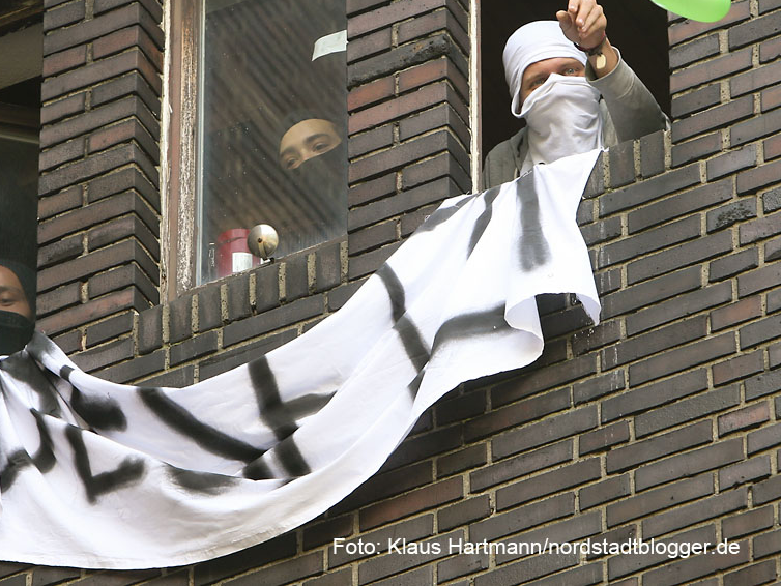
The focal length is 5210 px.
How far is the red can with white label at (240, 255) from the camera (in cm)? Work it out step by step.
Edges: (237, 228), (237, 273)
Actual span ≈ 16.3 cm
Apparent span = 273 − 228 = 45 px
Depth = focal length × actual span ÷ apparent span = 5210 × 16.3 ÷ 45 = 1887.2 cm
